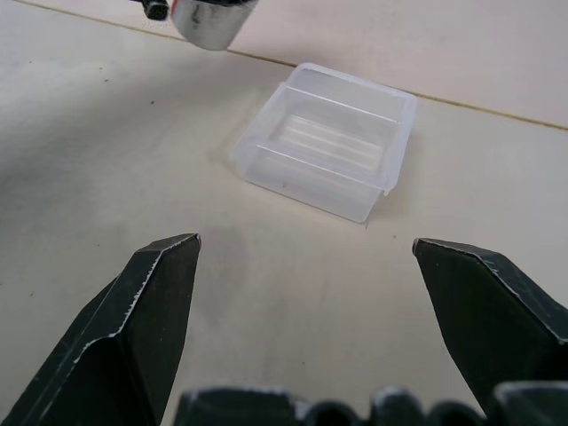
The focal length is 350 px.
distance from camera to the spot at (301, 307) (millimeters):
191
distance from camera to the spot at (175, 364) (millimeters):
79
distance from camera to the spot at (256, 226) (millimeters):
224
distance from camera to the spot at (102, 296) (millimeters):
64
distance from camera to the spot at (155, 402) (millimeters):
66
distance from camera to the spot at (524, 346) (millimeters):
62
